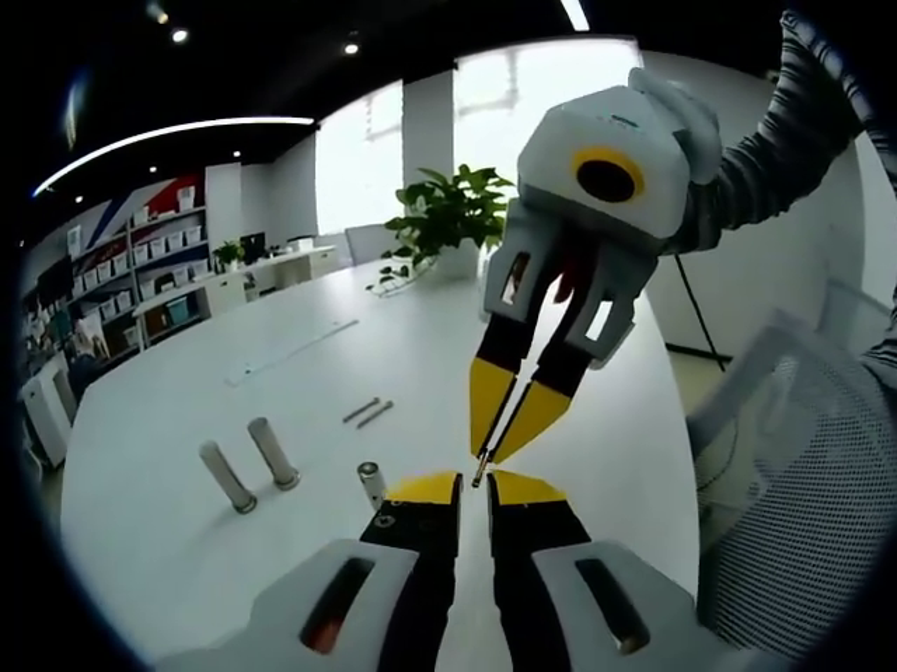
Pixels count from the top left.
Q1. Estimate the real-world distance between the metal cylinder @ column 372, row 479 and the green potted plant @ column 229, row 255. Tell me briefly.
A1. I get 330.8 centimeters.

